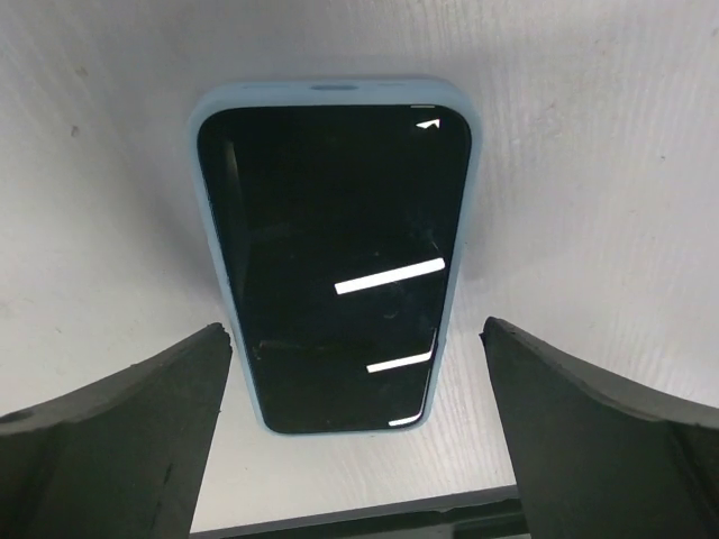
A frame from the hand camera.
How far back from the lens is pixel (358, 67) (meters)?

0.110 meters.

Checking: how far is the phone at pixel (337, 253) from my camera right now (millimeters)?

132 millimeters.

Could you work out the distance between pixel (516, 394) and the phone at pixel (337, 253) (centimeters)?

6.4 centimeters.

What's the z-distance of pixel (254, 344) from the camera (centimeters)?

15.5 centimeters.

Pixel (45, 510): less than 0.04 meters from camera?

No.

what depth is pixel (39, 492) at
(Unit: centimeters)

6.2 centimeters.

